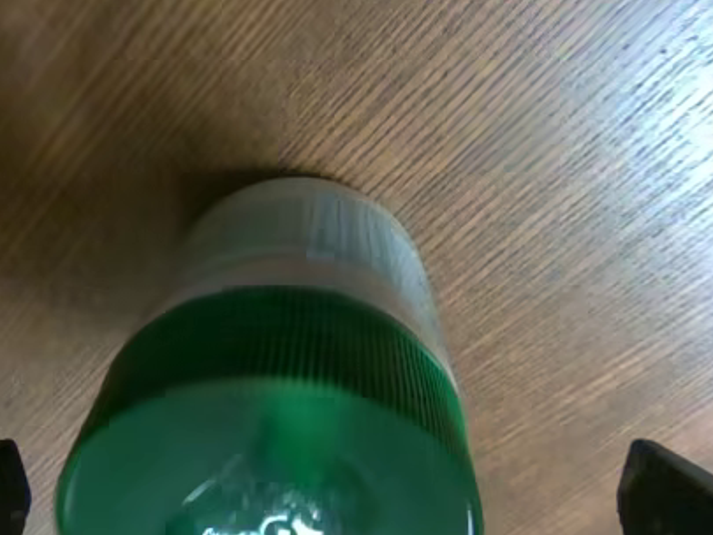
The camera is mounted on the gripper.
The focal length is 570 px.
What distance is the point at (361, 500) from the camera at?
82 millimeters

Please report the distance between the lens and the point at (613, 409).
186 millimeters

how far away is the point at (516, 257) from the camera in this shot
160 millimeters

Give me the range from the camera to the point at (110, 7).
127 millimeters

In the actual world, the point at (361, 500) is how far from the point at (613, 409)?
132 millimeters

